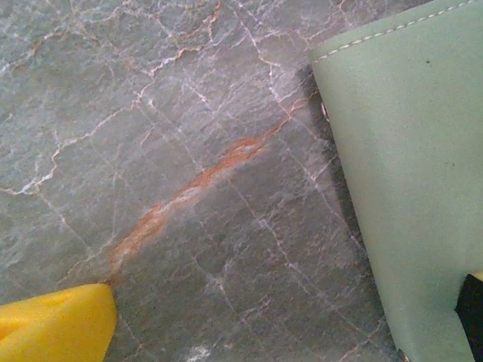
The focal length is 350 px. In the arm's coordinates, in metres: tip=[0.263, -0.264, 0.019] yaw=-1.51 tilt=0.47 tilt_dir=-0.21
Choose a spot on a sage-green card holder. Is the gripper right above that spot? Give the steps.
Sage-green card holder: at (434, 89)
Spot straight below the gripper: (283, 282)
Gap right in the image ≈ 0.036 m
Gap up in the image ≈ 0.052 m
Image right, in the arm's axes = (cos(yaw), sin(yaw)) = (cos(-1.51), sin(-1.51)) = (0.061, -0.998)
Image up, in the arm's axes = (-sin(yaw), cos(yaw)) = (0.998, 0.061)
Move = gap right × image right + gap up × image up = 0.036 × (0.061, -0.998) + 0.052 × (0.998, 0.061) = (0.054, -0.033) m
Target = tip + move = (0.263, -0.264) + (0.054, -0.033) = (0.317, -0.297) m
Length of the move = √(0.054² + (-0.033)²) = 0.063 m
Lined up (within 0.02 m)? 0.063 ≥ 0.02, so no
